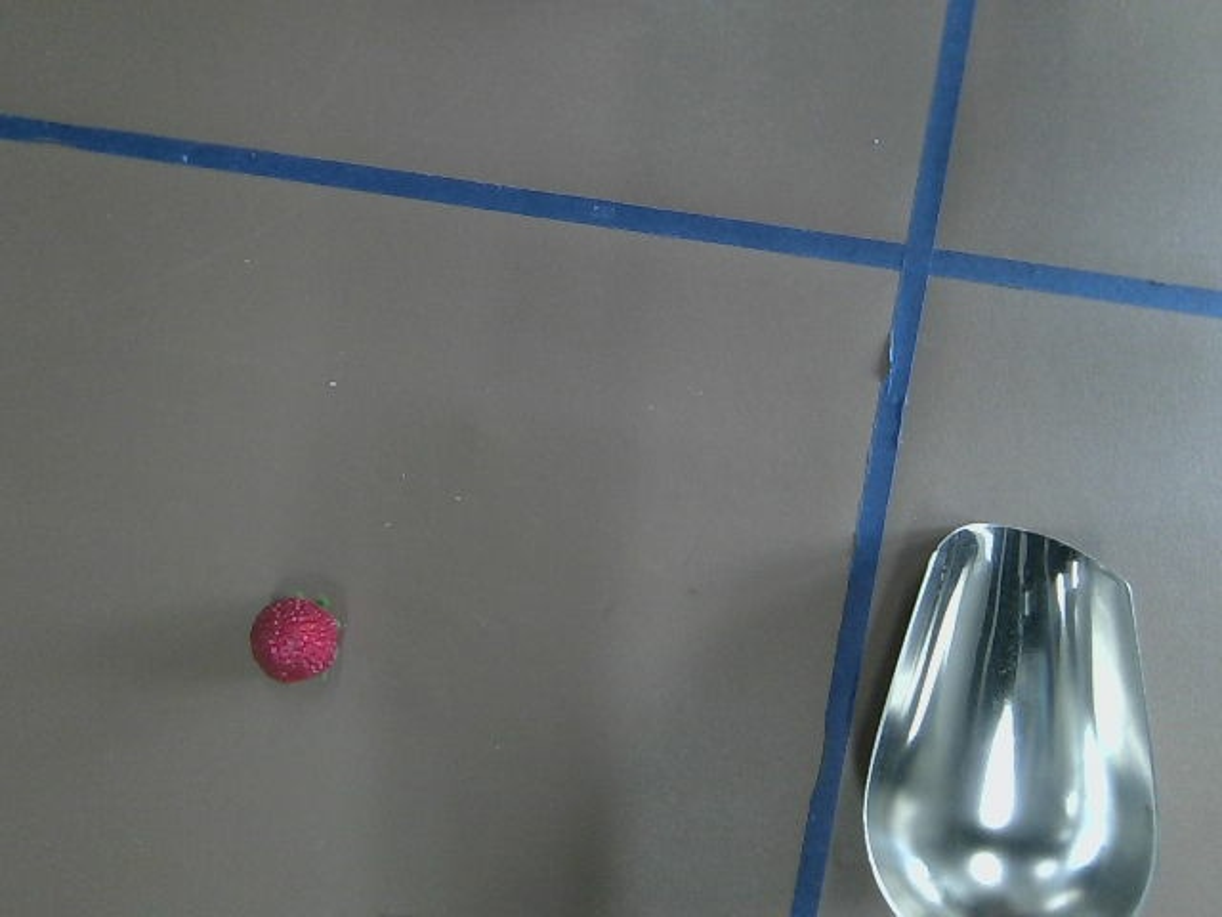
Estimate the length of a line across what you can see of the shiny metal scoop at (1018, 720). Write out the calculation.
True span ≈ 9.3 cm
Edge pixels: (883, 720), (1144, 720)
Span in pixels = 1144 − 883 = 261 px
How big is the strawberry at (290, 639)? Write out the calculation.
True span ≈ 3.1 cm
Edge pixels: (251, 639), (338, 639)
Span in pixels = 338 − 251 = 87 px
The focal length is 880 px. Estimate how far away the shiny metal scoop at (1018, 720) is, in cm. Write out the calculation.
Depth = focal length × true span ÷ span in pixels = 880 × 9.3 ÷ 261 = 31.4 cm
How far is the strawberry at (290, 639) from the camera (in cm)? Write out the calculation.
Depth = focal length × true span ÷ span in pixels = 880 × 3.1 ÷ 87 = 31.4 cm
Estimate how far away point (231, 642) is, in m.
0.35
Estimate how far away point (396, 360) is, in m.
0.34
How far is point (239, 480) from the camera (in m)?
0.35
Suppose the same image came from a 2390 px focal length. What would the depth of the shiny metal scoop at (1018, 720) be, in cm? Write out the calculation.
Depth = focal length × true span ÷ span in pixels = 2390 × 9.3 ÷ 261 = 85.2 cm
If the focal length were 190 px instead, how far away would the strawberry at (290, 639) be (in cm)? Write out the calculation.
Depth = focal length × true span ÷ span in pixels = 190 × 3.1 ÷ 87 = 6.8 cm
